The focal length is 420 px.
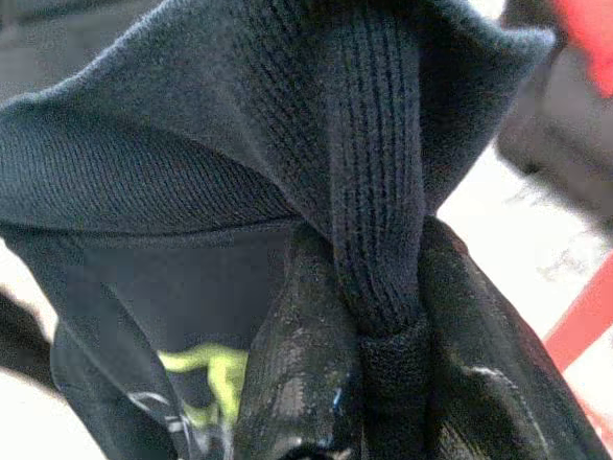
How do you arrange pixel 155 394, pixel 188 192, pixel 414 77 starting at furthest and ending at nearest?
pixel 155 394, pixel 188 192, pixel 414 77

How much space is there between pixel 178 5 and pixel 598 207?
3.420ft

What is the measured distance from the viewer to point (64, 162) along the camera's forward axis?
0.101m

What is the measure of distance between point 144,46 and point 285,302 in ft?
0.158

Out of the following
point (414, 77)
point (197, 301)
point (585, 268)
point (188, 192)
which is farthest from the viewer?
point (585, 268)

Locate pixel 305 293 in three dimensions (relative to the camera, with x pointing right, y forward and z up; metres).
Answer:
(0.000, 0.063, -0.009)

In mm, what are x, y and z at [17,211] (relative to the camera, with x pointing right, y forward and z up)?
(-78, 114, 5)

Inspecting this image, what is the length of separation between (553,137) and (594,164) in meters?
0.106

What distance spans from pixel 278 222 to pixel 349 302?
4.0cm

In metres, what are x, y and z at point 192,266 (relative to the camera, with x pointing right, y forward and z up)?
(-0.032, 0.121, -0.010)

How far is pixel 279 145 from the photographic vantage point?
0.064 metres

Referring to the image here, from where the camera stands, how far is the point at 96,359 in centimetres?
18.3

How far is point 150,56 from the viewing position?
0.230 feet

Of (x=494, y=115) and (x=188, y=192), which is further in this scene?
(x=188, y=192)

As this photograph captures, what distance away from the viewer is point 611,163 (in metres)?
0.818

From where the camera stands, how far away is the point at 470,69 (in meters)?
0.061

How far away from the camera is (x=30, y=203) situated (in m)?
0.110

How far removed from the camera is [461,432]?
5.7 centimetres

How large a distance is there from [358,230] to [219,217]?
51 millimetres

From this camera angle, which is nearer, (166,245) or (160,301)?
(166,245)

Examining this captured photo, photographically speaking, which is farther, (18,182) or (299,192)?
(18,182)

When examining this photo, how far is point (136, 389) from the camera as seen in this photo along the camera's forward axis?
0.646 feet

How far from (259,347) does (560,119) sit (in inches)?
39.95
